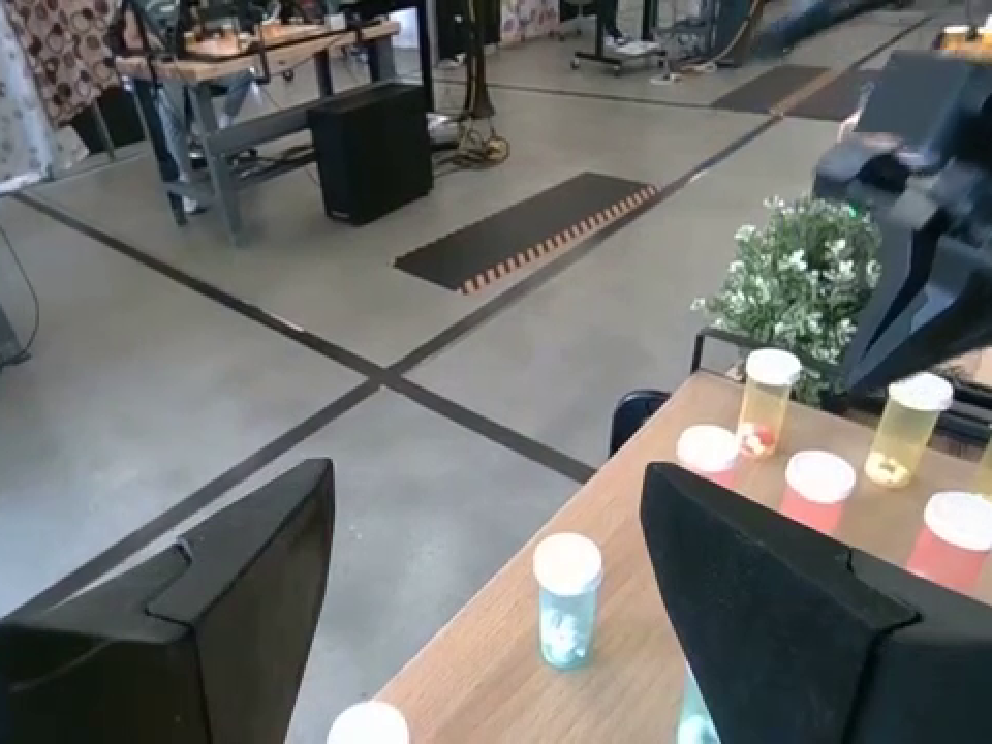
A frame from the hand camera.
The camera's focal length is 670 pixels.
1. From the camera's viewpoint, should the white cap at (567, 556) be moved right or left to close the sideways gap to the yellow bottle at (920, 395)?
Right.
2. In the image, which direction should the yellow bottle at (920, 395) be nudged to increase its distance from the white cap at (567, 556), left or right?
Right.
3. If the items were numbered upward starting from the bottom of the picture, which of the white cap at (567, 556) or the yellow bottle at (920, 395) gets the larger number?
The yellow bottle.
